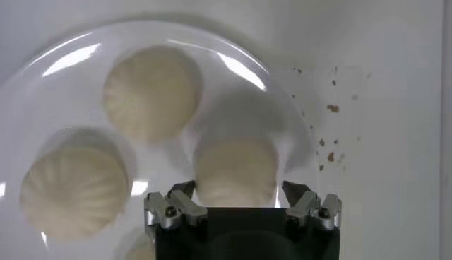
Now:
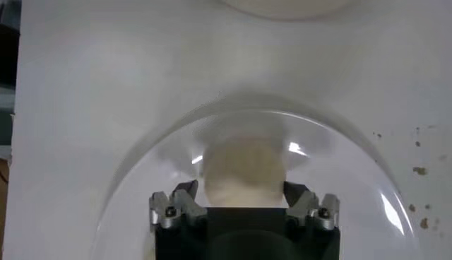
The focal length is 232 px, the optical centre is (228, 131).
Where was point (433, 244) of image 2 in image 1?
[336, 175]
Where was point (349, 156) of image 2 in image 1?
[265, 85]
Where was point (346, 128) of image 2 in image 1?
[267, 60]
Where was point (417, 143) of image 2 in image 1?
[334, 82]
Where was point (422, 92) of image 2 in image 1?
[343, 33]
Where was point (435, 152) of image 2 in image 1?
[348, 92]
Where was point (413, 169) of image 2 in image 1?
[327, 107]
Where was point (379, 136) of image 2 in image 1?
[299, 71]
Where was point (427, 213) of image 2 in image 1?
[334, 147]
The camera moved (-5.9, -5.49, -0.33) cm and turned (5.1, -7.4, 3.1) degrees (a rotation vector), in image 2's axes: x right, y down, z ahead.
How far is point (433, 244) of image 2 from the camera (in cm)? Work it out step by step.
In image 1: (336, 175)
Lens distortion: small
With the camera's turn undone = (336, 175) rotated by (-5.1, 7.4, -3.1) degrees = (381, 194)
Disparity in x = 381 − 433 = -52 px
Pixels from centre = 381 − 228 = 153 px
Depth = (focal length × move right − pixels from centre × move ahead) ÷ disparity = (232 × (-5.9) − 153 × (-0.33)) ÷ (-52) = (-1368.8 − (-50.49)) ÷ (-52) = -1318.31 ÷ (-52) = 25.4 cm
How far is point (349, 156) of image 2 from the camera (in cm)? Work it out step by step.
In image 1: (265, 85)
Lens distortion: small
With the camera's turn undone = (265, 85) rotated by (-5.1, 7.4, -3.1) degrees = (294, 102)
Disparity in x = 294 − 349 = -55 px
Pixels from centre = 294 − 228 = 66 px
Depth = (focal length × move right − pixels from centre × move ahead) ÷ disparity = (232 × (-5.9) − 66 × (-0.33)) ÷ (-55) = (-1368.8 − (-21.78)) ÷ (-55) = -1347.02 ÷ (-55) = 24.5 cm
